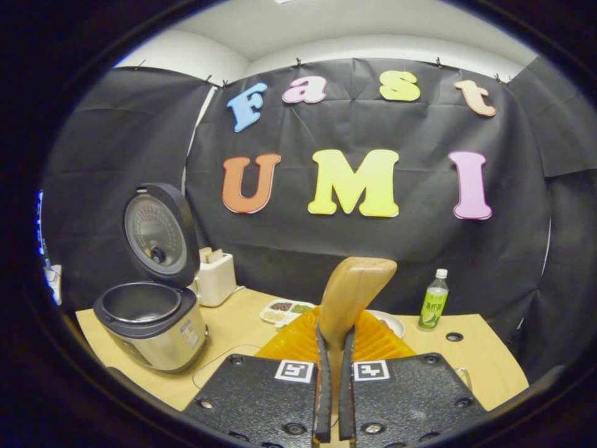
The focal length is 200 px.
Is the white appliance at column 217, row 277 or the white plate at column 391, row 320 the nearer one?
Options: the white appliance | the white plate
the white plate
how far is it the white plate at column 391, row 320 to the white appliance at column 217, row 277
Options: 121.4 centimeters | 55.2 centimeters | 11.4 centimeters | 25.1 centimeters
55.2 centimeters
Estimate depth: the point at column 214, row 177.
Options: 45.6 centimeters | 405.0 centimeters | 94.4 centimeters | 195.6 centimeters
94.4 centimeters
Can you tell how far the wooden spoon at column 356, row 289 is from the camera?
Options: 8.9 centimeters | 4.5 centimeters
8.9 centimeters
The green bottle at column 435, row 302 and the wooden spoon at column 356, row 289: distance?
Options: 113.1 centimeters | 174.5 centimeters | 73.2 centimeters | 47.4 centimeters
47.4 centimeters
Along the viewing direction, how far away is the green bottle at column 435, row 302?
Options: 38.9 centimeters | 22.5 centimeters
38.9 centimeters
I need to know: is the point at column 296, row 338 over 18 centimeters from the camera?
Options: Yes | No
No
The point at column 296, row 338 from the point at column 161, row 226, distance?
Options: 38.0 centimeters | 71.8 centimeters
38.0 centimeters
